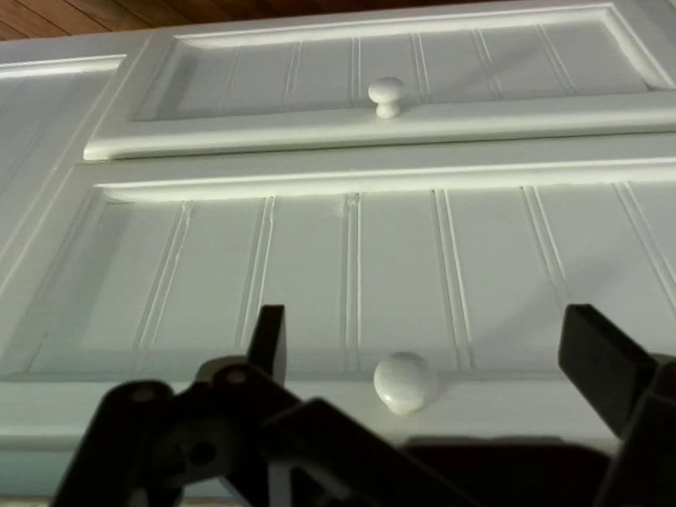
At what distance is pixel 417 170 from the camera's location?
12.80 inches

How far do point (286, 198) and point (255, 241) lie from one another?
3.9 centimetres

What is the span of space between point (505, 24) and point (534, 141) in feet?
0.489

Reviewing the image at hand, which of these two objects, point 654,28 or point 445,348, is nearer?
point 445,348

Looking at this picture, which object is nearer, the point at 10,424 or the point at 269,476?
the point at 269,476

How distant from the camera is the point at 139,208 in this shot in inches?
13.94

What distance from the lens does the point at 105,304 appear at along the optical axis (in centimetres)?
30.4

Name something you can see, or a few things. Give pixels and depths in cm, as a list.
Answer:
- round white knob (405,382): 21.9 cm

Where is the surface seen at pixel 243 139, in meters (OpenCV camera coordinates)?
(-0.067, -0.081, 0.366)

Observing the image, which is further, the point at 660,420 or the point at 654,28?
the point at 654,28

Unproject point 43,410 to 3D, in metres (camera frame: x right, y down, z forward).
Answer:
(-0.141, 0.075, 0.246)

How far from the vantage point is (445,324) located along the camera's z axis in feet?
0.892

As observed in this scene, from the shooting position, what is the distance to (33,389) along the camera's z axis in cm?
25.4

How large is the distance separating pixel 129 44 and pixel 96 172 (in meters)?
0.185

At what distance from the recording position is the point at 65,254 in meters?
0.321

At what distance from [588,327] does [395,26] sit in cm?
36.1

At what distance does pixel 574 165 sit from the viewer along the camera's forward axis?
1.051 feet

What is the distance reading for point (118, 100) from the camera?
0.421 m
